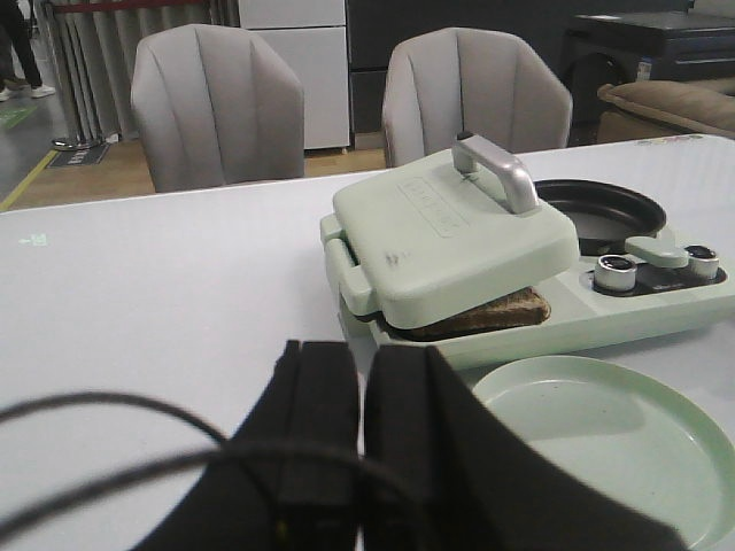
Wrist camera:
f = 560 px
> Of the two, point [487, 224] and point [179, 158], which one is farther back? Return JSON.
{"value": "point [179, 158]"}
> Would point [467, 105] be more than 6.9 feet from the camera in this shot? Return JSON.
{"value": false}
> Check which of point [153, 200] and point [717, 78] is farther from the camera. Return JSON.
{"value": "point [717, 78]"}
> Given point [172, 61] and point [177, 463], return the one farther from the camera. Return JSON.
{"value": "point [172, 61]"}
> What's the as-the-crow-flies distance from point [153, 200] to point [179, 158] in feet? Return JSON.
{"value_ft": 2.6}
